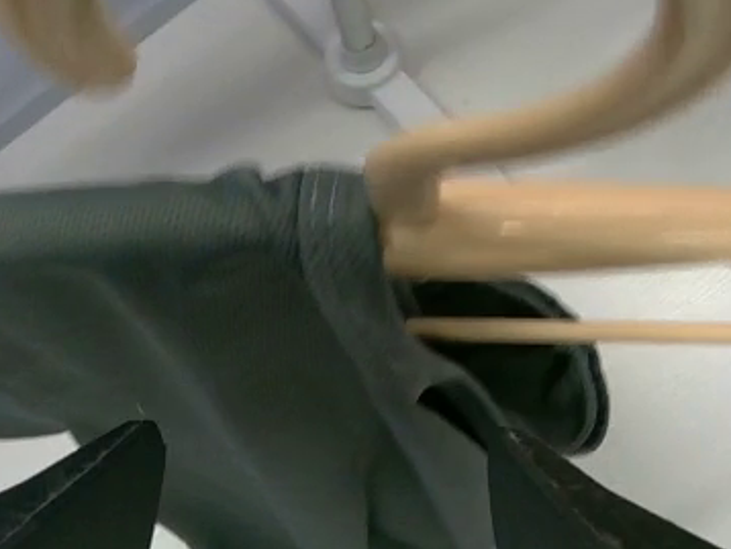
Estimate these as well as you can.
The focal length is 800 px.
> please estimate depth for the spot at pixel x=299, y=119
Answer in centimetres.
63
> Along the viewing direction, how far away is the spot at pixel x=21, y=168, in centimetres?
66
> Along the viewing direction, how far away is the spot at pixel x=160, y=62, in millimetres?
669
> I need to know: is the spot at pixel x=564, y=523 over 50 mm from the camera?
yes
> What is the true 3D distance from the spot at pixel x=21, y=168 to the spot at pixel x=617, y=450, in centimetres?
52
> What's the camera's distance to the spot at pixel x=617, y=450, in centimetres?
52
